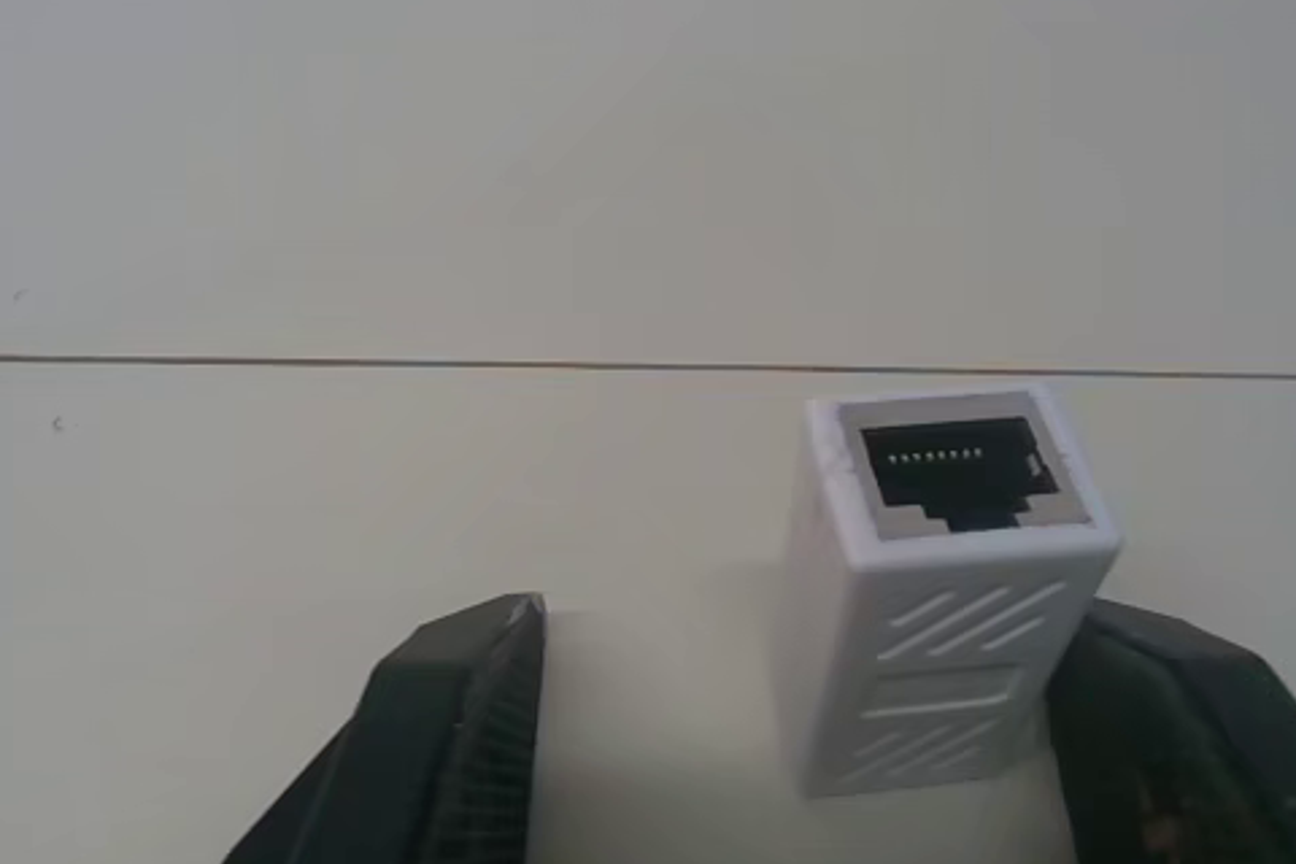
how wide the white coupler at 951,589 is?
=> My estimate is 2.6 centimeters.
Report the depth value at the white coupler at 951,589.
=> It's about 7.7 centimeters away.
